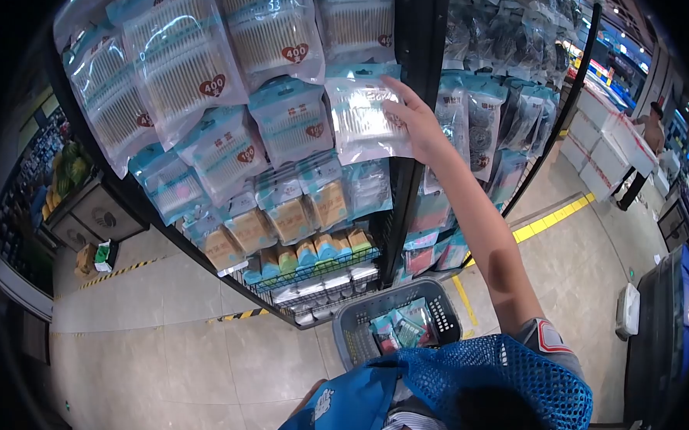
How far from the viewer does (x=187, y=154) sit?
0.277 metres

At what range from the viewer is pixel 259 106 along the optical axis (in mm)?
307

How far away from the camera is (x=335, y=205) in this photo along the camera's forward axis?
0.516m

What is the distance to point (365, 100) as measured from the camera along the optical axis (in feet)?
0.916

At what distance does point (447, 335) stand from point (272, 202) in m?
0.959

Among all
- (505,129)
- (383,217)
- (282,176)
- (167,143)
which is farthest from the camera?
(383,217)

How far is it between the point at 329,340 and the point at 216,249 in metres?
1.056

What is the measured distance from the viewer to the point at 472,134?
413 millimetres

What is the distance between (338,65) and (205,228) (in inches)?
15.19

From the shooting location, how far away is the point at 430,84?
29.4cm

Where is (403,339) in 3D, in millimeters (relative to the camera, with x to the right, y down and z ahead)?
(290, 612, 1033)

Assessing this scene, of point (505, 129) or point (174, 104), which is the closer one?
point (174, 104)

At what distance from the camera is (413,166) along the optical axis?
1.434 ft

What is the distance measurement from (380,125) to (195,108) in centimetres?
23.0

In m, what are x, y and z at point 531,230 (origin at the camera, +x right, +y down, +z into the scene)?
(1.527, 0.104, 1.499)

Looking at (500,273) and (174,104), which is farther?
(500,273)

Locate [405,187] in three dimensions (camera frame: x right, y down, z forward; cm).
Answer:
(12.7, -5.7, 48.1)

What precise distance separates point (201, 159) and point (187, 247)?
0.243m

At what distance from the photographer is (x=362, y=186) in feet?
1.750

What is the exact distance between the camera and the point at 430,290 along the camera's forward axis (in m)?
1.020

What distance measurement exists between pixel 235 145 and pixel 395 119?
23.2 centimetres

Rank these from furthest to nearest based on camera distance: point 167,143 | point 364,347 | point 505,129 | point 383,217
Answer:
point 364,347 > point 383,217 > point 505,129 > point 167,143

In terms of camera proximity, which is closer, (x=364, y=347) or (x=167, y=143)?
(x=167, y=143)
